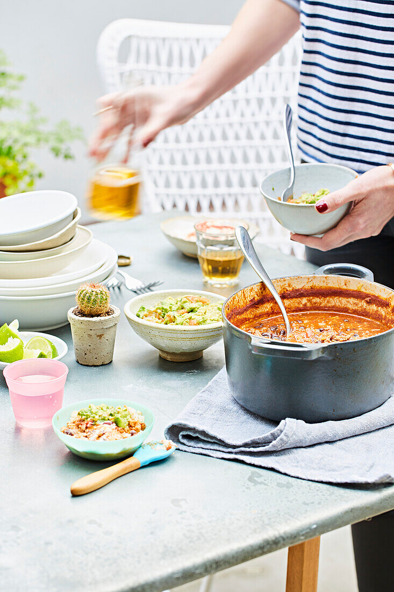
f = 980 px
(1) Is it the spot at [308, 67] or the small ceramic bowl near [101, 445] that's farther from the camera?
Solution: My answer is the spot at [308, 67].
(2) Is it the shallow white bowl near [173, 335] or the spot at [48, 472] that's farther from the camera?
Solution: My answer is the shallow white bowl near [173, 335].
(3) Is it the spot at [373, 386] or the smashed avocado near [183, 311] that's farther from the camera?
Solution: My answer is the smashed avocado near [183, 311].
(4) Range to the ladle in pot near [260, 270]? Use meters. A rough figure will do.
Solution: I'd say 1.41 meters.
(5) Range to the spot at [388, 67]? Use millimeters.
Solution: Approximately 1750 millimeters.
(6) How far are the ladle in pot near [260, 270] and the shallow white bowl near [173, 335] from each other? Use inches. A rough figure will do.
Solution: It's about 7 inches.
